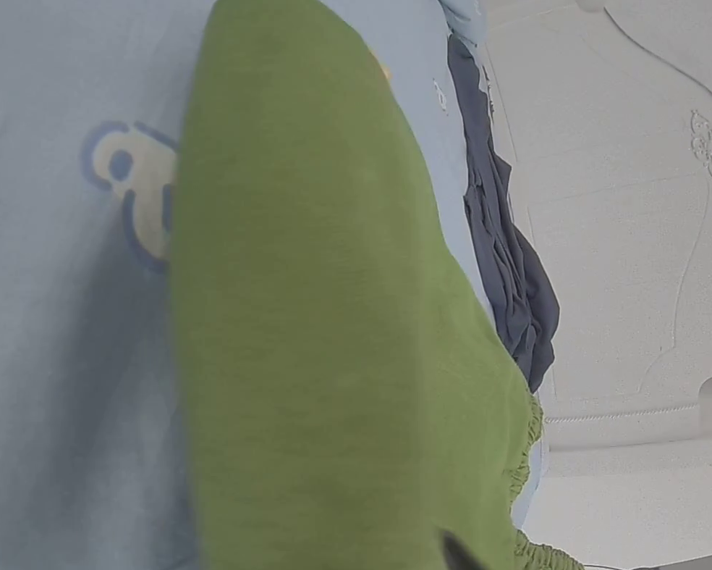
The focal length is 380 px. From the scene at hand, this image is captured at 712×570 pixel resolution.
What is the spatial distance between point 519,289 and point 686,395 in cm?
54.4

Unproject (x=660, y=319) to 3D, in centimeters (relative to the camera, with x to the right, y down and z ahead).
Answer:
(67.8, 5.9, 68.1)

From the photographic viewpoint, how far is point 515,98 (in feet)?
3.27

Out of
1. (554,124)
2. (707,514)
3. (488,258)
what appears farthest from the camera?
(554,124)

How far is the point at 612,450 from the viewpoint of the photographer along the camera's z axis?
670mm

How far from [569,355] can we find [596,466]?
264 mm

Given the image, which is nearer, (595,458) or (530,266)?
(530,266)

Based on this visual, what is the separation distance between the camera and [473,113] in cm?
54.4

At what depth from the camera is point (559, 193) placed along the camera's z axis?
870 millimetres

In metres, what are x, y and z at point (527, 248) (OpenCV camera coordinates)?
(0.284, -0.066, 0.590)

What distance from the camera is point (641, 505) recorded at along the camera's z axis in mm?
600

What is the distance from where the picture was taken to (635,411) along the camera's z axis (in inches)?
26.23

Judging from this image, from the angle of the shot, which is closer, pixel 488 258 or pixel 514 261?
pixel 488 258

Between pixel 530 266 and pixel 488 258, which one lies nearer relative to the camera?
pixel 488 258

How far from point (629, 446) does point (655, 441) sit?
0.206ft

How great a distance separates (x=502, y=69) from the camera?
3.414 feet

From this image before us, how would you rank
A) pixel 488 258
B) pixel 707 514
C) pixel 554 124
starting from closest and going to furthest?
pixel 488 258 → pixel 707 514 → pixel 554 124

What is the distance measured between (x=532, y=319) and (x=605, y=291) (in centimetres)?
39.0

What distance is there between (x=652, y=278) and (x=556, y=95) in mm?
573

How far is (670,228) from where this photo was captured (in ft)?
2.32

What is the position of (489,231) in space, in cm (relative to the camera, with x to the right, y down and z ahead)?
(17.8, -7.5, 48.8)

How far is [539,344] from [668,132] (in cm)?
74.8

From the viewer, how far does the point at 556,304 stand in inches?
21.03
